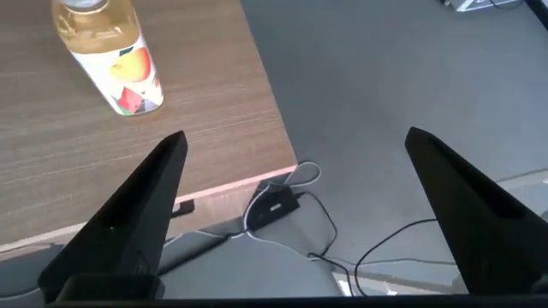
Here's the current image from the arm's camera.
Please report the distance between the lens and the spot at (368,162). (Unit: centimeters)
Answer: Maybe 116.7 cm.
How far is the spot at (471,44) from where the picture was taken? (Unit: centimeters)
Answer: About 140.9 cm from the camera.
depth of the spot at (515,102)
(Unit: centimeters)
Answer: Somewhere near 135.4 cm.
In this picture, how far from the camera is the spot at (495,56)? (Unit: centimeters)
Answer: Approximately 141.4 cm.
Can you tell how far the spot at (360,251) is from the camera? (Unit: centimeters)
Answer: About 105.4 cm.
